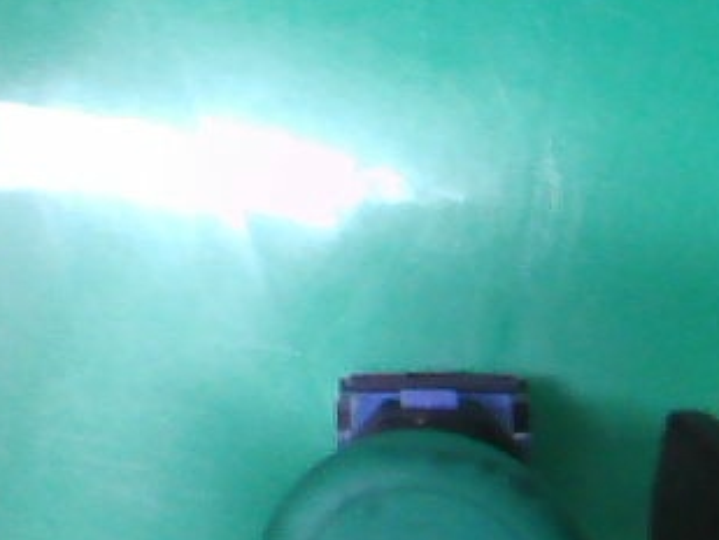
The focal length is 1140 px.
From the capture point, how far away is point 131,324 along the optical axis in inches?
8.08

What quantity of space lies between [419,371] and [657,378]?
40mm

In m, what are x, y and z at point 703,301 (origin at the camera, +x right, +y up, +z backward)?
(0.058, -0.005, -0.200)

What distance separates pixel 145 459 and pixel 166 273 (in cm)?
3.3

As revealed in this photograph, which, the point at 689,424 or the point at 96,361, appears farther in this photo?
the point at 96,361

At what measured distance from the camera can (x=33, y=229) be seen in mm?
206

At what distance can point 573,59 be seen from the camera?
0.660 ft

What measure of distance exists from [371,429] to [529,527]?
1.93 inches

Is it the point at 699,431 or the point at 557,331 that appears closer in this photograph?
the point at 699,431

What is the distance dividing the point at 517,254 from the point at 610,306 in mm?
18

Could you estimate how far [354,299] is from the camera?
203 mm

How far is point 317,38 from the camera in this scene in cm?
20.4

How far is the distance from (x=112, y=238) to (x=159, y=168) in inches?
0.60

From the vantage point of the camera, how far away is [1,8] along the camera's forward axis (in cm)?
20.7

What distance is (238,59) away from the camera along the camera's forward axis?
8.06 inches

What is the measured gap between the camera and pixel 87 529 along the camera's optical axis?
0.673 ft

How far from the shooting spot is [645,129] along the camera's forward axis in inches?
7.90

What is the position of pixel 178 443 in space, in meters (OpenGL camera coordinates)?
(-0.032, -0.031, -0.205)

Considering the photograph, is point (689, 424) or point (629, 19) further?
point (629, 19)

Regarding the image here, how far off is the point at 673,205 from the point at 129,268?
96 millimetres

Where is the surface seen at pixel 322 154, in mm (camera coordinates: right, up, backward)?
(-7, 21, -204)
